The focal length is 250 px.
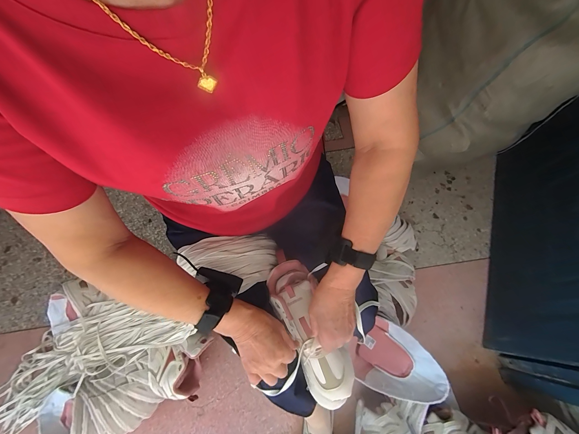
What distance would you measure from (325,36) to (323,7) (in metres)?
0.018

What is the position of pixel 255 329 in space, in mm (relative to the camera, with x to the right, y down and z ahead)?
(-48, 161, 356)

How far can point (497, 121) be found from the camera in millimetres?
665

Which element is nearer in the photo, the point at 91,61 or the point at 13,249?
the point at 91,61

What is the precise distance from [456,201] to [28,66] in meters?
1.137

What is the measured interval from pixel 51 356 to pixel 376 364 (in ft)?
3.336

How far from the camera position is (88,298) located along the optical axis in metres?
0.734

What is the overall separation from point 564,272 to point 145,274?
91.8 centimetres

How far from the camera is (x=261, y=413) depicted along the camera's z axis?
0.747 meters

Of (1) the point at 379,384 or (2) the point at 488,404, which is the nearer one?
(1) the point at 379,384

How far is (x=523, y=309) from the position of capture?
0.696 meters

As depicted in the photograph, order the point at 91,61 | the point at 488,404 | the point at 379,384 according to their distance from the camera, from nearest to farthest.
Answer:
the point at 91,61
the point at 379,384
the point at 488,404

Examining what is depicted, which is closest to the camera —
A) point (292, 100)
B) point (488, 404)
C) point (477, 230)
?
point (292, 100)

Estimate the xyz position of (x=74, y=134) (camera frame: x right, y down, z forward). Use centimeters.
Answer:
(-15.4, -5.9, 17.8)

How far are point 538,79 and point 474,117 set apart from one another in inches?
5.29

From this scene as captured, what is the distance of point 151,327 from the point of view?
27.40 inches

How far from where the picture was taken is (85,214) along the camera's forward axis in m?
0.237

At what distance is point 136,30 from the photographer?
6.10 inches

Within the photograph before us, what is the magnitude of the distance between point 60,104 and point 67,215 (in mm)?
113

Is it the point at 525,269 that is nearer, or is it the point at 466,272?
the point at 525,269

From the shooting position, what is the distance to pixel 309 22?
0.172 m

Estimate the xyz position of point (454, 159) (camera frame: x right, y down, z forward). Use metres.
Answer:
(0.492, -0.174, 0.749)

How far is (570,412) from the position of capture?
61.6 cm
